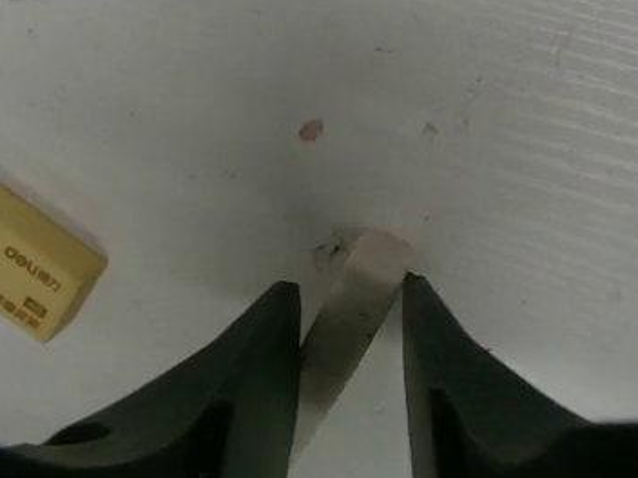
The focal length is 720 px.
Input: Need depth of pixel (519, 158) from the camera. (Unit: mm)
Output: 139 mm.
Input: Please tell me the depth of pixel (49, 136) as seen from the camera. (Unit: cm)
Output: 16.3 cm.
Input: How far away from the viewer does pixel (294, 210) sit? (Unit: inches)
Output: 6.1 in.
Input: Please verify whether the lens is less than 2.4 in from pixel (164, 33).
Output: No.
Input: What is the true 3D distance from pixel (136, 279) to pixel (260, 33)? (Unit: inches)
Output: 2.6 in.
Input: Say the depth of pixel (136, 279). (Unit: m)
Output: 0.172 m.
